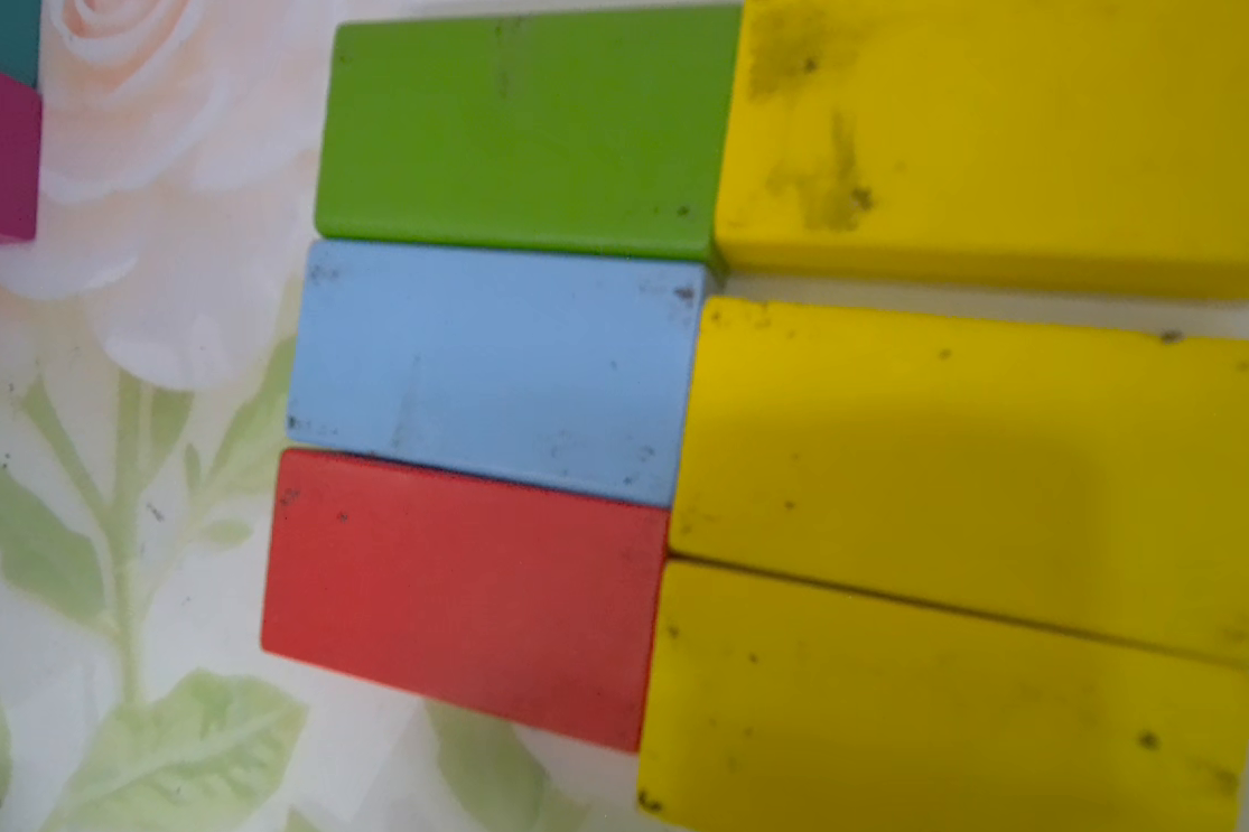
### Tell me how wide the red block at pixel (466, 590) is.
About 0.029 m.

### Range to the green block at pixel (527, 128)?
That's 0.103 m.

